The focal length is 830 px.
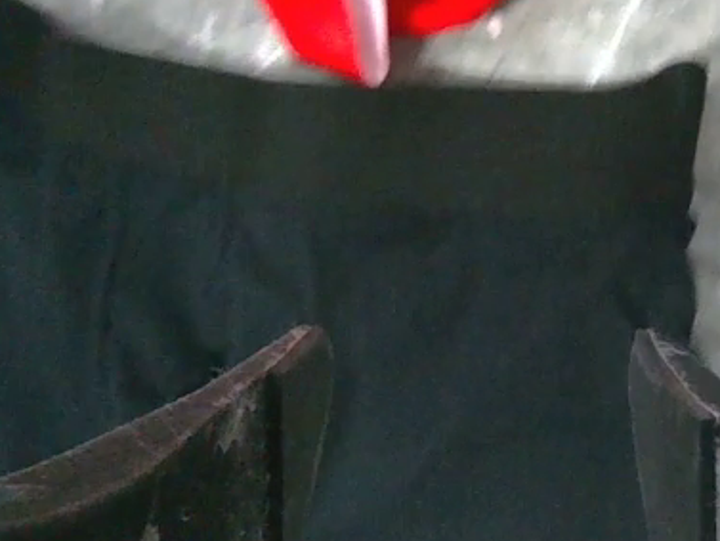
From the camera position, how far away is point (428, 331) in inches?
10.36

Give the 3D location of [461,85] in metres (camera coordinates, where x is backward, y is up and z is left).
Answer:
(-0.246, 0.055, -0.031)

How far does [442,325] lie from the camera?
260mm

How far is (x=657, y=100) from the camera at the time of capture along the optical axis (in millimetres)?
212

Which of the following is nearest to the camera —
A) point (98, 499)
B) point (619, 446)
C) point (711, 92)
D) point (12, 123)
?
point (98, 499)

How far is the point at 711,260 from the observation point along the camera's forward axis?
21.2 centimetres

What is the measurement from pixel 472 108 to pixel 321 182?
0.196ft

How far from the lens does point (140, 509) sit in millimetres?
80

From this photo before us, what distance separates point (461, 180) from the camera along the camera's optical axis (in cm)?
24.9

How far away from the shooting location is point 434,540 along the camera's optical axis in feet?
0.894

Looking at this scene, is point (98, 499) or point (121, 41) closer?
point (98, 499)

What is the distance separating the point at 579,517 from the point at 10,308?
252 mm

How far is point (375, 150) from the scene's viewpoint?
10.41 inches

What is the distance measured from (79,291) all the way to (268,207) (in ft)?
0.327

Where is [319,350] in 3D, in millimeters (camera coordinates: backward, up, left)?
(-145, -14, 6)

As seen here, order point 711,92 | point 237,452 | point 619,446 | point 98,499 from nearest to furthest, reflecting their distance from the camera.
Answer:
point 98,499 → point 237,452 → point 711,92 → point 619,446

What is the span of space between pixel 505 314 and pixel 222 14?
14.2cm

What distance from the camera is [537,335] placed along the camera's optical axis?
0.796 ft

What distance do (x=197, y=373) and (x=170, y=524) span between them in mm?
233

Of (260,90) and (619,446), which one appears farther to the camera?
(260,90)

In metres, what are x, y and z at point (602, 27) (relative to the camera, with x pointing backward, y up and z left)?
(-0.219, 0.067, -0.067)

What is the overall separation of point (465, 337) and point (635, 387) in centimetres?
12.7
